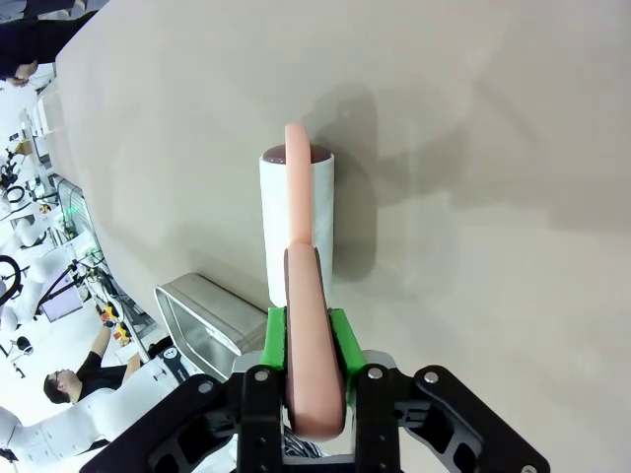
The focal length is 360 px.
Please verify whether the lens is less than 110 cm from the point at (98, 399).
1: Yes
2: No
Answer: 1
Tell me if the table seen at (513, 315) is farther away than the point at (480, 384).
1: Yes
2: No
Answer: 2
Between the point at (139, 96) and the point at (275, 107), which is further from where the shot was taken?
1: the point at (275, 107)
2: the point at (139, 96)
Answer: 2
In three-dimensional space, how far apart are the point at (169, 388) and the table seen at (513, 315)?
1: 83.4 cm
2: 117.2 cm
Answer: 1
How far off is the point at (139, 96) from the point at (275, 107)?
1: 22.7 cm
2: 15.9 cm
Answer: 1
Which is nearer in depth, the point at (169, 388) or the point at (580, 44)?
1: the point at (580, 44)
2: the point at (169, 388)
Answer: 1
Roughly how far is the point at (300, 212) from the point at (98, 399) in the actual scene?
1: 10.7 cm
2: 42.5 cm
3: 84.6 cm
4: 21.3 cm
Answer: 3
